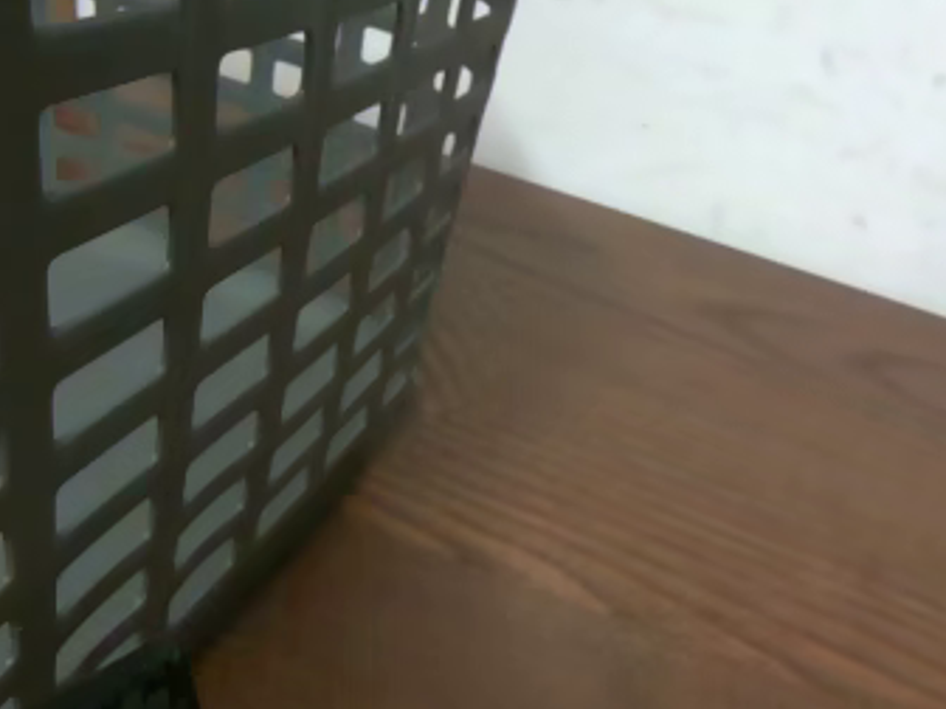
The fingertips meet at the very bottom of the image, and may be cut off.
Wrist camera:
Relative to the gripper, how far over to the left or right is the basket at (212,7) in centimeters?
5.8 to the left
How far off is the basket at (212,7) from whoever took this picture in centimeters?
13.7
